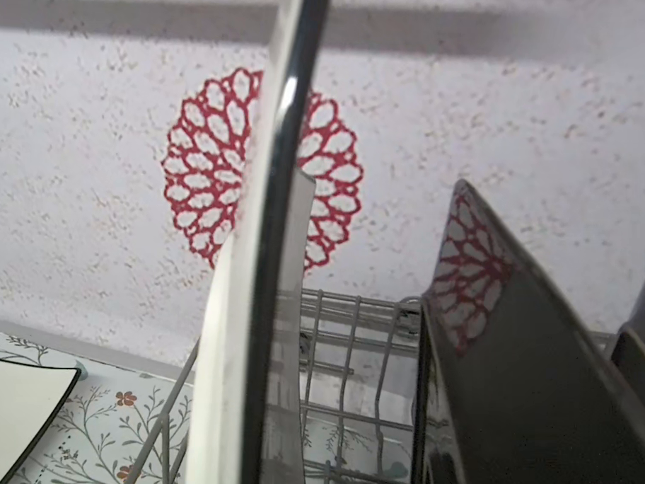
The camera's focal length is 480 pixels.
The distance from the camera to the point at x=181, y=325 is 17.7 inches.
Straight-line distance, the point at x=336, y=182 to the point at x=419, y=35: 4.3 inches.
From the point at x=534, y=331 to the point at x=108, y=422 it is 12.9 inches.
